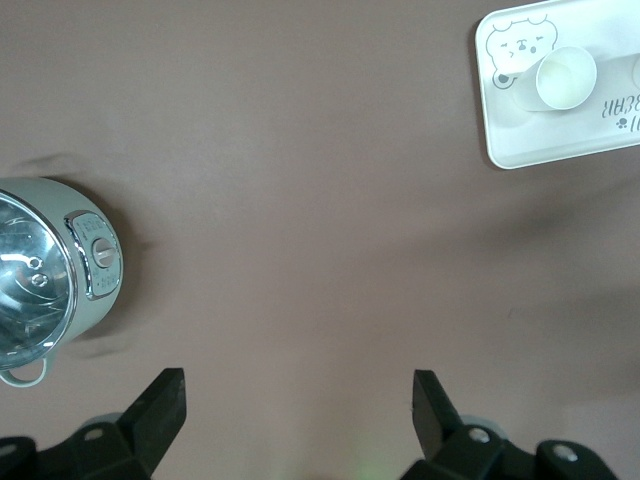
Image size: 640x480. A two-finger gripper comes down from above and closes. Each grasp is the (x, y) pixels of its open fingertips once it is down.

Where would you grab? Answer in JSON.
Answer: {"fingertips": [[545, 50], [561, 113]]}

